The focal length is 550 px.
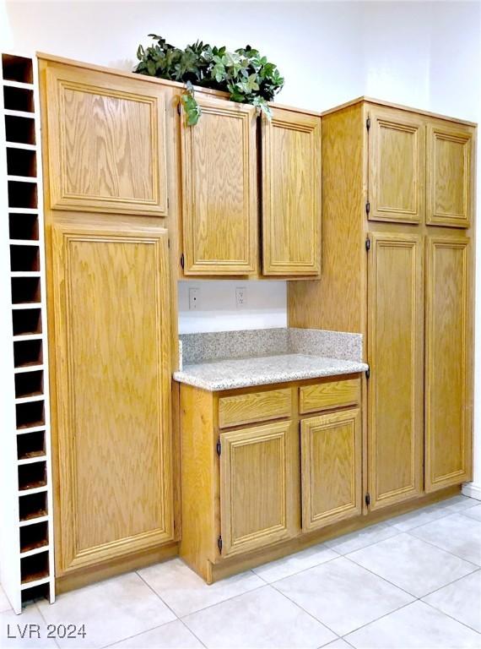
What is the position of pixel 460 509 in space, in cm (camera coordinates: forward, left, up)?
(321, -128, -108)

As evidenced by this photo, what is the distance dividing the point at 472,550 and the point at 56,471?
2.01 metres

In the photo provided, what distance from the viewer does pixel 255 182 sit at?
108 inches

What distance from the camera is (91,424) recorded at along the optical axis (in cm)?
235

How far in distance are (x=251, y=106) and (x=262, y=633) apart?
2322mm

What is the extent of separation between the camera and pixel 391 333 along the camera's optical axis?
117 inches

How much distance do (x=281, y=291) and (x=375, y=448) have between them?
106cm

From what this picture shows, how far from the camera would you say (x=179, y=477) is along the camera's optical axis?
2607 millimetres

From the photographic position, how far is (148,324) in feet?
8.13

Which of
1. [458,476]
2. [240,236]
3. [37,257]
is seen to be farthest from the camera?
[458,476]

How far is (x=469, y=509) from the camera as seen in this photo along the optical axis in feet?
10.6

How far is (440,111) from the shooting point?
3551mm

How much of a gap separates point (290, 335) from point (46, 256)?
1573 millimetres

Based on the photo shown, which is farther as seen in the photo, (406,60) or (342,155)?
(406,60)

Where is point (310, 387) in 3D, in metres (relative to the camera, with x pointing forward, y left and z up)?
(2.66, -0.34, -0.30)

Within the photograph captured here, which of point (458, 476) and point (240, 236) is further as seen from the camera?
point (458, 476)

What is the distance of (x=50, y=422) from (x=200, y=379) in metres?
0.64

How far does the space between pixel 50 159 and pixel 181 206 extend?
608 mm

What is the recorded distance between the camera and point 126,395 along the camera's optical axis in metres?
2.43

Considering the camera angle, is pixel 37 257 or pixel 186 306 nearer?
pixel 37 257

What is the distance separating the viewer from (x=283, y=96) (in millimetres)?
3314

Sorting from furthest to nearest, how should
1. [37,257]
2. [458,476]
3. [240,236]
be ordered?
[458,476], [240,236], [37,257]

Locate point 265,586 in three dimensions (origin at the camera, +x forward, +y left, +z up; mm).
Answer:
(2402, -108, -1137)
